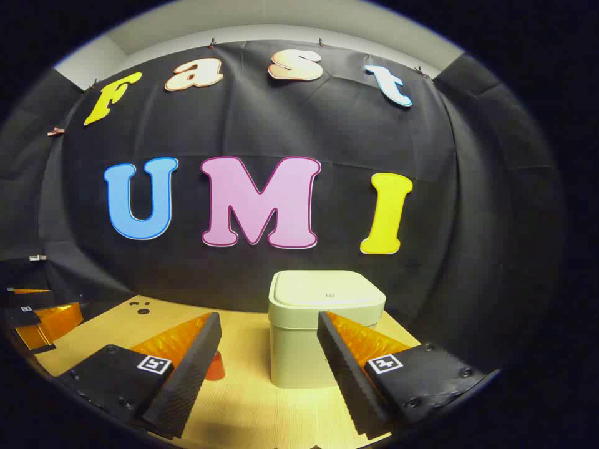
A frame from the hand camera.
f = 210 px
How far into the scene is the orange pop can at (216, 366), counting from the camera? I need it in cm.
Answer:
28.3 cm
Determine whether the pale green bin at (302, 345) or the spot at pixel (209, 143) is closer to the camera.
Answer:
the pale green bin at (302, 345)
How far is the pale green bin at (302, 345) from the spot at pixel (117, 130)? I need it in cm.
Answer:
90.5 cm
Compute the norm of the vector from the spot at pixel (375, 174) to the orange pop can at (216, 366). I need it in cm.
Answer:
71.8 cm
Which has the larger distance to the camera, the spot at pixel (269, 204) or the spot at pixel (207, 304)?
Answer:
the spot at pixel (207, 304)
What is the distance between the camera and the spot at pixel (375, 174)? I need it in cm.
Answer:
59.0 cm
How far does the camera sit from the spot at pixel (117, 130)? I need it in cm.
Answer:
40.7 cm
